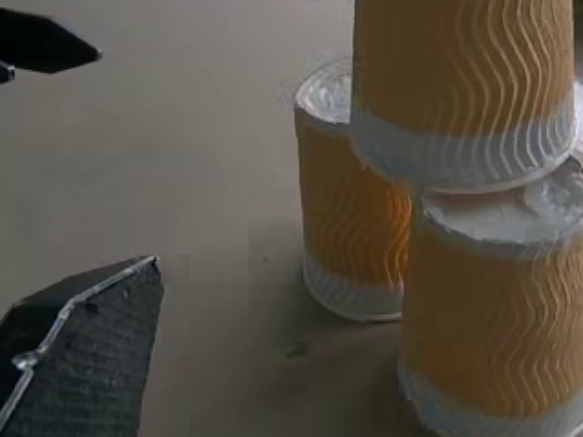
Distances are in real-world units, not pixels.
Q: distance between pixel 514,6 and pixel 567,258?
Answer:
Roughly 2.9 in.
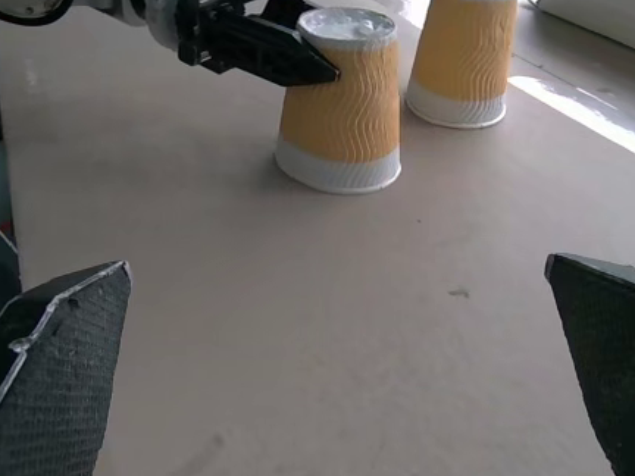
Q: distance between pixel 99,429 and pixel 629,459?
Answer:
Roughly 2.9 in.
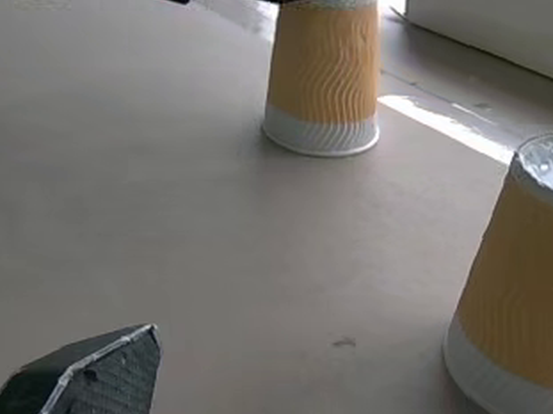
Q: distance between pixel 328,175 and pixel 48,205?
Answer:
Roughly 5.5 in.
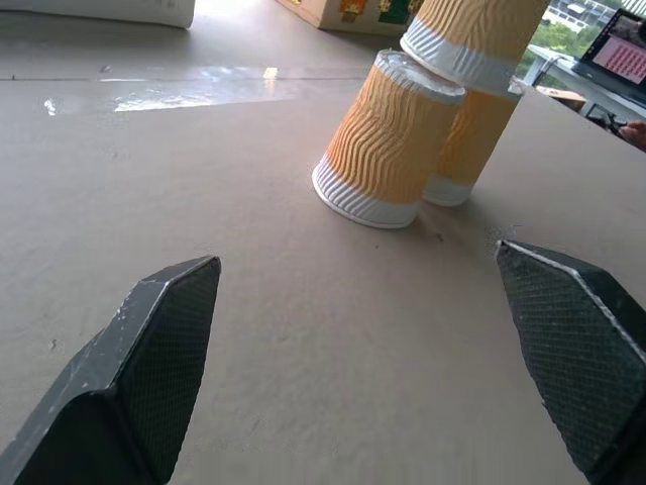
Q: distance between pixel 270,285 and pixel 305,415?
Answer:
Roughly 2.5 in.
